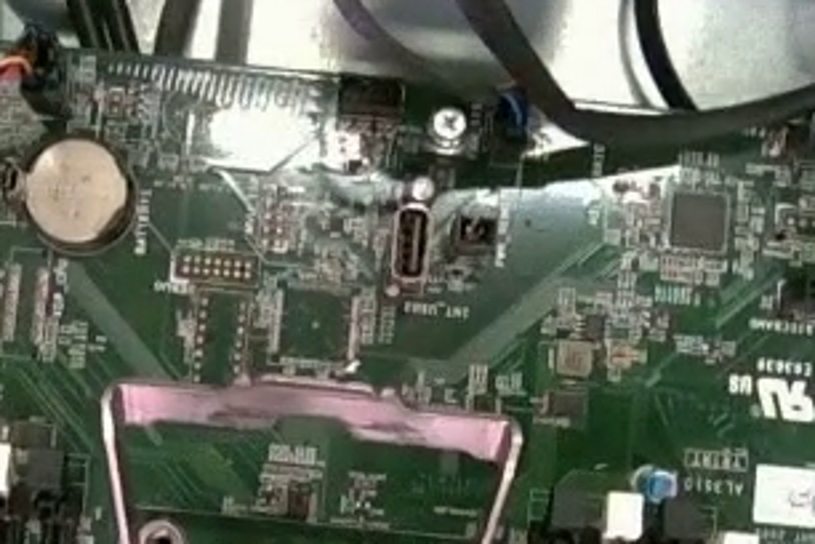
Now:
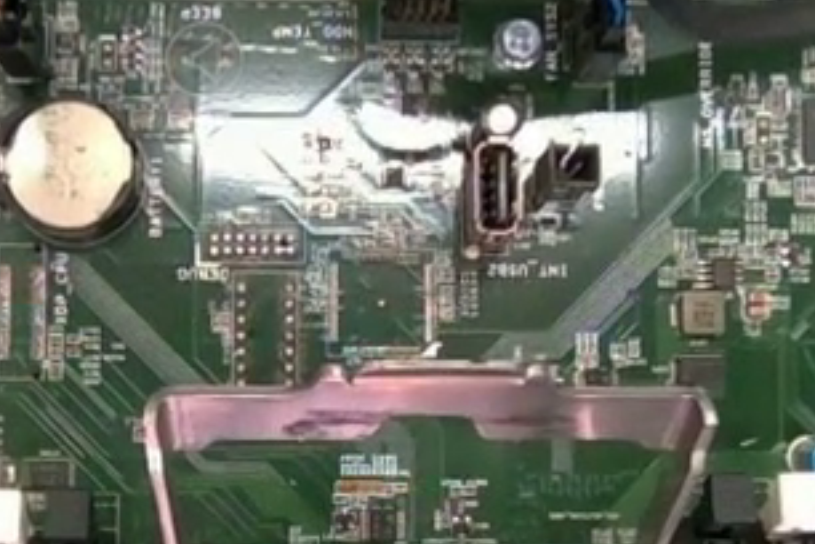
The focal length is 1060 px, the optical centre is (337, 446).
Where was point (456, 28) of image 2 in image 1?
[398, 110]
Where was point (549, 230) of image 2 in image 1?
[457, 279]
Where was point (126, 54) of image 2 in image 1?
[130, 104]
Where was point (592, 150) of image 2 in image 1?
[492, 221]
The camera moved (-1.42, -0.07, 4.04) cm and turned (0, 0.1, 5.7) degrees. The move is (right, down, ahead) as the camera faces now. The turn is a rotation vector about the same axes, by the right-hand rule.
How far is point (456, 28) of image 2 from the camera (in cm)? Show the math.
In image 1: (398, 110)
Lens distortion: small
Corrected for the turn = (398, 110) rotated by (0, -0.1, -5.7) degrees = (362, 106)
Disparity in x = 362 − 456 = -94 px
Pixels from centre = 362 − 337 = 25 px
Depth = (focal length × move right − pixels from centre × move ahead) / disparity = (1060 × (-1.42) − 25 × 4.04) / (-94) = (-1505.2 − 101) / (-94) = -1606.2 / (-94) = 17.1 cm
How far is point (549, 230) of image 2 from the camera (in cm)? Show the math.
In image 1: (457, 279)
Lens distortion: small
Corrected for the turn = (457, 279) rotated by (0, -0.1, -5.7) degrees = (438, 268)
Disparity in x = 438 − 549 = -111 px
Pixels from centre = 438 − 337 = 101 px
Depth = (focal length × move right − pixels from centre × move ahead) / disparity = (1060 × (-1.42) − 101 × 4.04) / (-111) = (-1505.2 − 408.04) / (-111) = -1913.24 / (-111) = 17.2 cm
